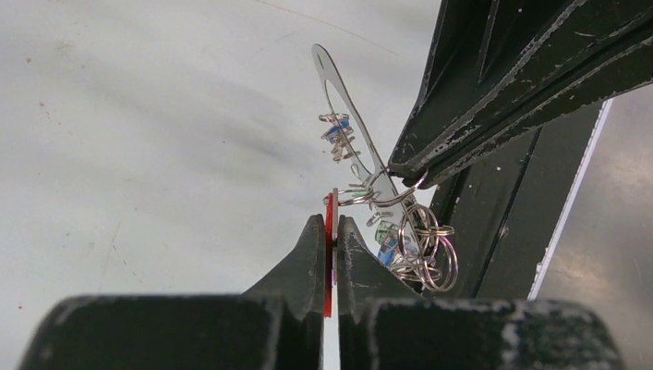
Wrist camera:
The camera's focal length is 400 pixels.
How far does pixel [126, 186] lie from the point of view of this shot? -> 16.9 inches
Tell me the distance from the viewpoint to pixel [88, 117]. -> 16.7 inches
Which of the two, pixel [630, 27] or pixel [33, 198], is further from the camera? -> Pixel [33, 198]
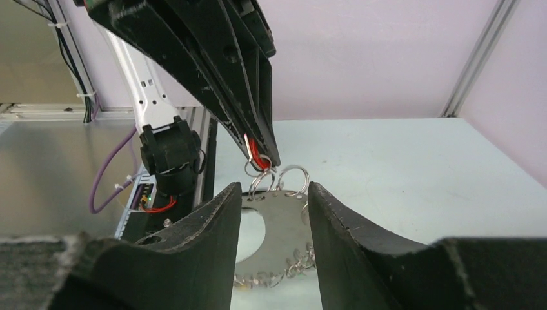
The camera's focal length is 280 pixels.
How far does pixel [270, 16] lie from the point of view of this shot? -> 25.3 inches
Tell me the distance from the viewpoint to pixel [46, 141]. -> 24.6 inches
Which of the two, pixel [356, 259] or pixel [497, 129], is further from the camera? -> Pixel [497, 129]
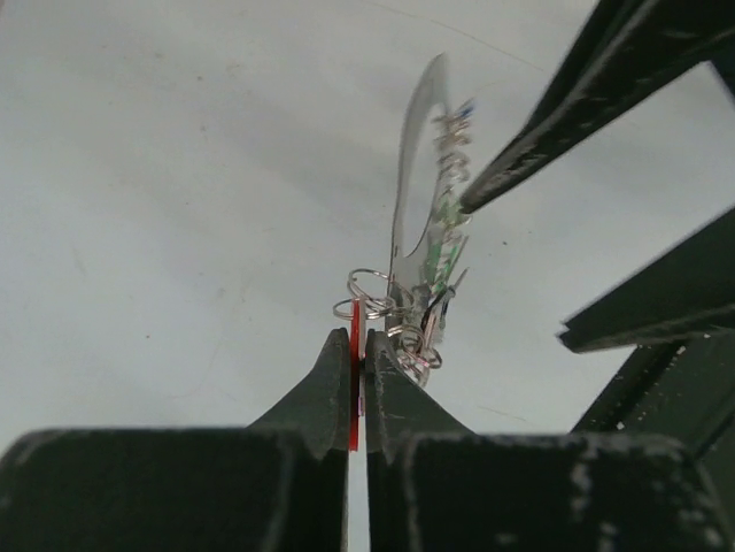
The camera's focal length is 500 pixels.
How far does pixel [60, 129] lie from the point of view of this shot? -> 20.3 inches
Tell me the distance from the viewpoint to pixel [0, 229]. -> 21.4 inches
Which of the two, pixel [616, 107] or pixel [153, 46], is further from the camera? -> Pixel [153, 46]
